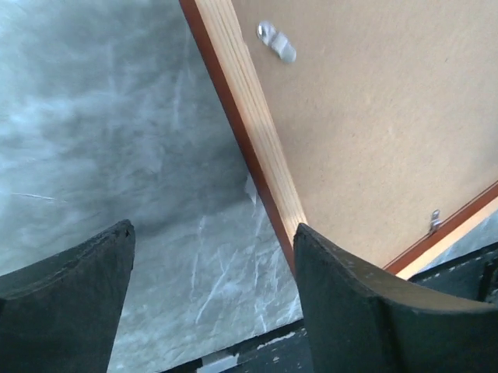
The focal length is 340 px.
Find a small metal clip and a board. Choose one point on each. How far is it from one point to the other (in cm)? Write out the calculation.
Small metal clip: pixel (275, 39), depth ≈ 15.3 cm
Board: pixel (394, 128), depth ≈ 20.4 cm
Offset across the image ≈ 8.6 cm
Depth offset = 20.4 − 15.3 = 5.1 cm
Total distance = √(offset across the image² + depth offset²) = √(8.6² + 5.1²) = 10.0 cm
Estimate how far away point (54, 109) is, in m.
0.135
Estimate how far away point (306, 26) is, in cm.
15.7
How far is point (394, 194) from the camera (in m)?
0.226
